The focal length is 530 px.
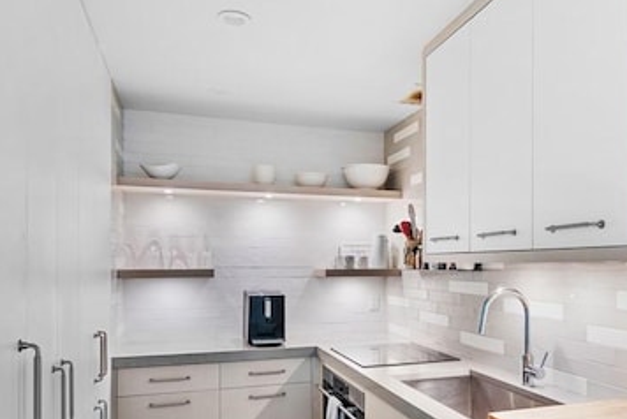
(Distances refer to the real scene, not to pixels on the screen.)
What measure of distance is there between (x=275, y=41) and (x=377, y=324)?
2.11 m

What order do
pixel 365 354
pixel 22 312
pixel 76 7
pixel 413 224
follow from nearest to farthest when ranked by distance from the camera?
pixel 22 312, pixel 76 7, pixel 365 354, pixel 413 224

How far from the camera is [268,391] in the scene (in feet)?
9.82

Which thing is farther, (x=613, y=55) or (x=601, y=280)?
(x=601, y=280)

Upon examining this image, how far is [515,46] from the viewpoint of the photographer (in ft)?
5.70

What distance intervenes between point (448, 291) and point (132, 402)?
1.80m

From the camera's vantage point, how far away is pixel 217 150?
145 inches

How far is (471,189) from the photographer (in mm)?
1966

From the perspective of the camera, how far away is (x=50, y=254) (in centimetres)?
155

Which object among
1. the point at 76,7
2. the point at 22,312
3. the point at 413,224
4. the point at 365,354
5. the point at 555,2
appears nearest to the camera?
the point at 22,312

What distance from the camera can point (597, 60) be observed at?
1.39 meters

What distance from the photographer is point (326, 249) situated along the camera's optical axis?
376 cm

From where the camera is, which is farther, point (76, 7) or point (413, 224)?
point (413, 224)

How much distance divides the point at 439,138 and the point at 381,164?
1.68 m

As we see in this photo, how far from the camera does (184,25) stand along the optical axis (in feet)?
7.78

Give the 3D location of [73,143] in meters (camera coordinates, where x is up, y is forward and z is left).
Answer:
(0.21, 1.90, 0.79)

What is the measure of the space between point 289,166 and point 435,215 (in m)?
1.73

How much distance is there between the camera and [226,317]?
356 cm

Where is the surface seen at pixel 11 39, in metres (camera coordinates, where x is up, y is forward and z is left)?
(0.36, 1.27, 0.64)

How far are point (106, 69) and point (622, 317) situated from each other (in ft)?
8.39

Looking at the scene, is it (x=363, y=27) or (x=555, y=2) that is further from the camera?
(x=363, y=27)

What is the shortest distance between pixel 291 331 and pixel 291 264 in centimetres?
46

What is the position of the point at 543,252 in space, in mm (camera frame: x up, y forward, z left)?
(-131, 1551, -695)
